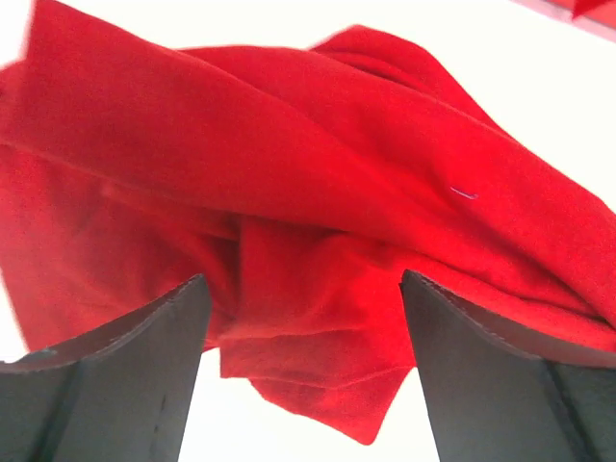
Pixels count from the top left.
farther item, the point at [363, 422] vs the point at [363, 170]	the point at [363, 422]
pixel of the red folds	[318, 193]
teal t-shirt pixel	no teal t-shirt in this image
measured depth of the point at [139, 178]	12.9cm
